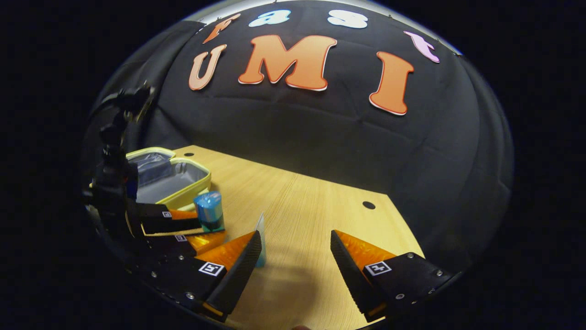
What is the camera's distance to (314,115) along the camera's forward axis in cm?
48.7

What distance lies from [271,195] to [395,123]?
512 mm

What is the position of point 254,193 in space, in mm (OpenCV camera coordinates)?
(-125, 82, 432)

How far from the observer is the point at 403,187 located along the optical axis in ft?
1.695

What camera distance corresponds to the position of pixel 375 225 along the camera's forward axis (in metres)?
0.359

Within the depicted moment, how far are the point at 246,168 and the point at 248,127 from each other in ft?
0.644

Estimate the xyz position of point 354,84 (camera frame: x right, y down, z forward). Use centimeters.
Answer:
(19.9, -32.7, 39.6)

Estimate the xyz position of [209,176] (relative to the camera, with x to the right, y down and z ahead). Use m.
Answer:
(-0.228, 0.022, 0.344)

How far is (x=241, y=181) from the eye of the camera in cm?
48.2

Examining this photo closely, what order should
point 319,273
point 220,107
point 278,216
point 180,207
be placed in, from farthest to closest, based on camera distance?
1. point 220,107
2. point 278,216
3. point 180,207
4. point 319,273

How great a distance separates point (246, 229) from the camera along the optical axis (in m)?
0.287

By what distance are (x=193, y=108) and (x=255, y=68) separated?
0.424 m

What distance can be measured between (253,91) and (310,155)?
0.373 meters

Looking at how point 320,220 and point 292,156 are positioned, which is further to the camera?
point 292,156

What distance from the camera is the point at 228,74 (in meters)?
0.471

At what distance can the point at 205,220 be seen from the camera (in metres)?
0.177

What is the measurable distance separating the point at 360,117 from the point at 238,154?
55.5cm

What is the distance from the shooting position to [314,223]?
0.348 meters

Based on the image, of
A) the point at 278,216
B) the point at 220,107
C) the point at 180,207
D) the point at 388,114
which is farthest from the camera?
the point at 220,107

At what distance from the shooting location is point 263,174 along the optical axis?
1.820 feet

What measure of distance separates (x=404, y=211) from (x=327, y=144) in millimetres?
549

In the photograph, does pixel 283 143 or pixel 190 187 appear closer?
pixel 190 187

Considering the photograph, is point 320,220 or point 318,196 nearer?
point 320,220
